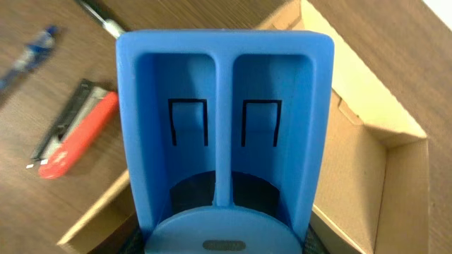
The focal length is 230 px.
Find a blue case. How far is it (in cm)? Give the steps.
Location: (224, 90)
Edges: (124, 141), (323, 141)
Span in pixels = 323 - 124 = 199 px
Physical span ≈ 5.2 cm
Distance = focal length × physical span / span in pixels = 230 × 5.2 / 199 = 6.0 cm
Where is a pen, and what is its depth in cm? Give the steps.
Location: (37, 52)
Edges: (23, 54), (36, 67)
Span in pixels = √((36 - 23)² + (67 - 54)²) = 18 px
Physical span ≈ 1.8 cm
Distance = focal length × physical span / span in pixels = 230 × 1.8 / 18 = 23.0 cm
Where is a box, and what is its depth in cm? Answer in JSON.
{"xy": [369, 219], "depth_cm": 19.7}
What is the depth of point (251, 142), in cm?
7.2
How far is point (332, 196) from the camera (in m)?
0.189
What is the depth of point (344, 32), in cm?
29.8
